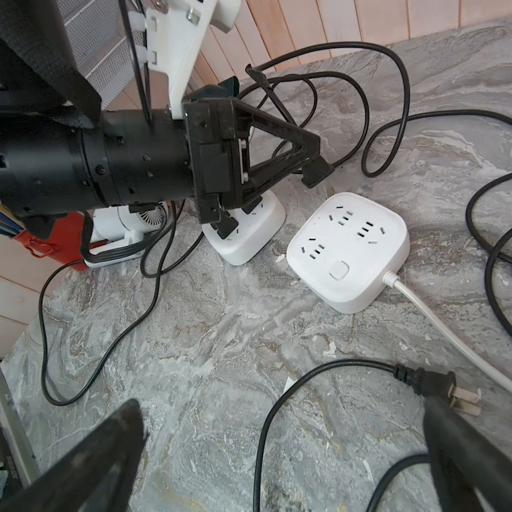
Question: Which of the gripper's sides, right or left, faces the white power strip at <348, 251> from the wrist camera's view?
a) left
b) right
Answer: b) right

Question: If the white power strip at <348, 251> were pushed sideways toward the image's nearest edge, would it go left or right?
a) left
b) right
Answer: b) right

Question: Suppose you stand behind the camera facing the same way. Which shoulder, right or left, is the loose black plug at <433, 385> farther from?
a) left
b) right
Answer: a) left

